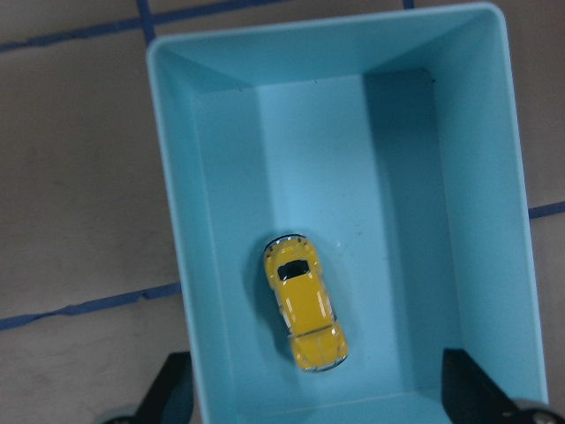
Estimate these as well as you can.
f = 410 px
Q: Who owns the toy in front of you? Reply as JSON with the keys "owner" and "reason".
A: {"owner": null, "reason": "The photo doesn't show who owns the toy, so I can't tell."}
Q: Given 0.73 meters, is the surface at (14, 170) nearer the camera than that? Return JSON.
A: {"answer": true}
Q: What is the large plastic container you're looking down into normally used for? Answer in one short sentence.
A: It is normally used for holding or storing things.
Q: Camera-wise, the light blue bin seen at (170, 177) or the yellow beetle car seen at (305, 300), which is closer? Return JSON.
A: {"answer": "light blue bin"}
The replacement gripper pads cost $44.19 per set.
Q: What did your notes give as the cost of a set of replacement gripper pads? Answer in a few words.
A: $44.19 per set
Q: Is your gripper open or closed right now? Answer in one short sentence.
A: My gripper is open, with its two fingers spread wide apart.
